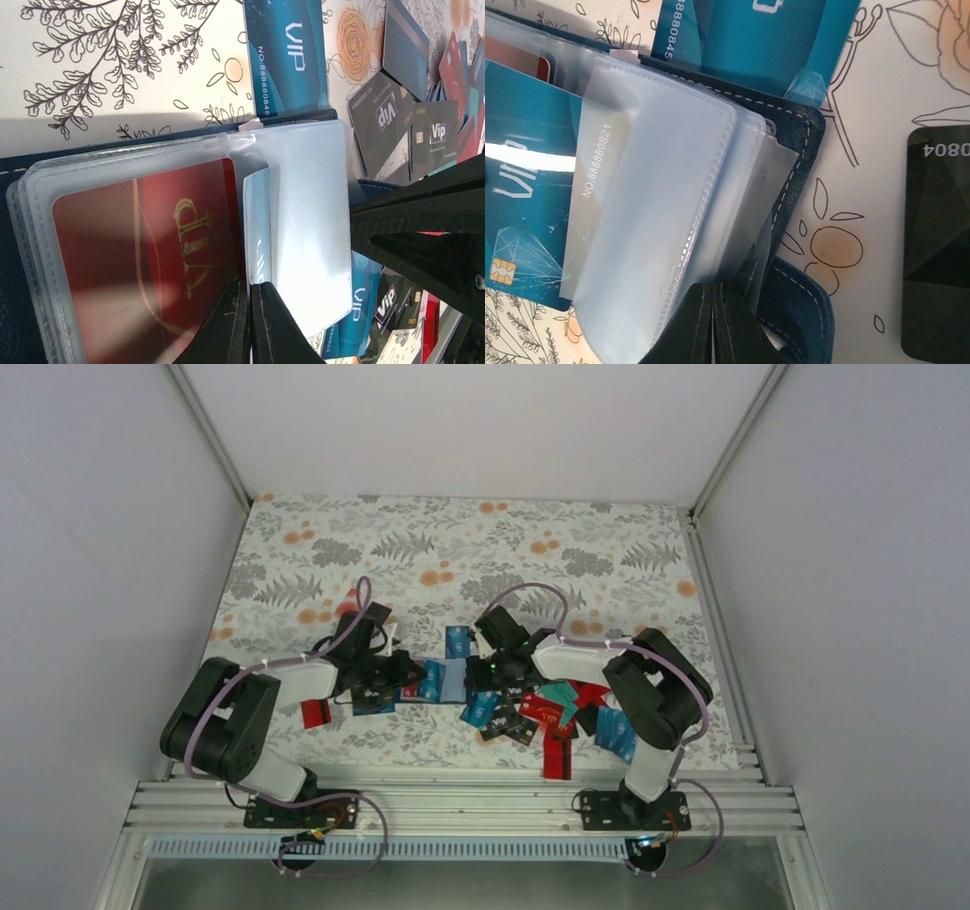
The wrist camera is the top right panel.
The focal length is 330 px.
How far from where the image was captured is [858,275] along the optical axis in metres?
0.083

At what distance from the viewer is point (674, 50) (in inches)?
3.75

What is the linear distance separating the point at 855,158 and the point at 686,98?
0.044 m

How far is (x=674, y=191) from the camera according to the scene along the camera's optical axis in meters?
0.084

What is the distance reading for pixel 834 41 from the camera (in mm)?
78

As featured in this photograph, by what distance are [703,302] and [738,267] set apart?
0.014 meters

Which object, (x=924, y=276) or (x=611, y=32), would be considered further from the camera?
(x=611, y=32)

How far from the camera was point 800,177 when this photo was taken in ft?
0.271

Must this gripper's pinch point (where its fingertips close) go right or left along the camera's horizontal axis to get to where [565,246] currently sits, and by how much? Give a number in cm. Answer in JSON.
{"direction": "left", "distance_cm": 5.2}

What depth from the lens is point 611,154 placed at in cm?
9.5

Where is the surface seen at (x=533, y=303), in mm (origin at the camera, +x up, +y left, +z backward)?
(-57, 91, -146)

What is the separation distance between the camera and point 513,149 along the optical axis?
10.0 cm

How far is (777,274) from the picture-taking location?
0.294 ft

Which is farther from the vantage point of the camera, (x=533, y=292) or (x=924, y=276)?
(x=533, y=292)

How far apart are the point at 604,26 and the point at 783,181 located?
0.078m

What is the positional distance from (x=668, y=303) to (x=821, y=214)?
49 mm

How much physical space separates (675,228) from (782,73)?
4.8 cm

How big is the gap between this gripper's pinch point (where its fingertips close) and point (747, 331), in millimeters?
32

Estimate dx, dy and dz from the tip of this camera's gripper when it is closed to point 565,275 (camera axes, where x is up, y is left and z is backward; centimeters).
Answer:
(0.2, 5.3, -1.4)

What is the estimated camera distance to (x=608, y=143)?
95 mm

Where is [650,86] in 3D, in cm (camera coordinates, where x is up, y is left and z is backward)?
(2.5, 2.1, -8.6)

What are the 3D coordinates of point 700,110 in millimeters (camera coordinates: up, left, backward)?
(17, 7, -78)

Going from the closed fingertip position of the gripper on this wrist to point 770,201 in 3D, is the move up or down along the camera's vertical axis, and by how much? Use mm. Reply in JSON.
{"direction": "up", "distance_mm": 30}
